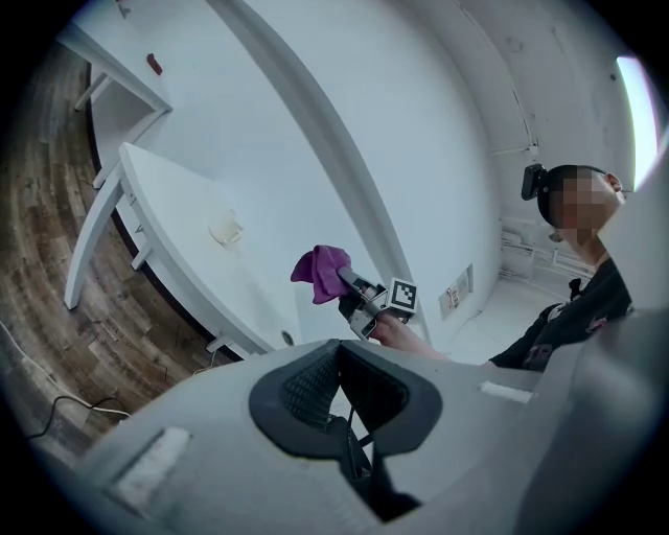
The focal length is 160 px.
Relative to the camera, the point at x=224, y=301 sits at a depth of 307 mm.
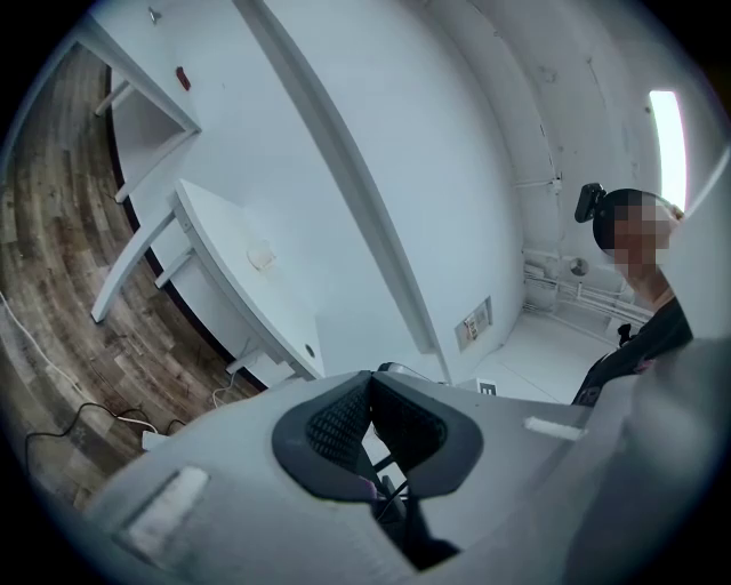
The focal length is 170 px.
Relative to the camera, the point at x=456, y=273 sits at a depth of 1265 mm.
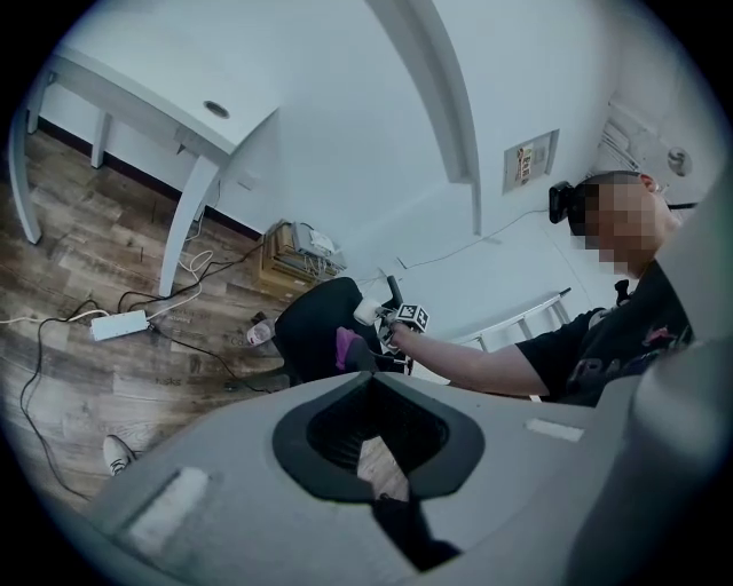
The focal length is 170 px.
Relative to the camera, the point at x=254, y=295 sits at a depth of 902 mm.
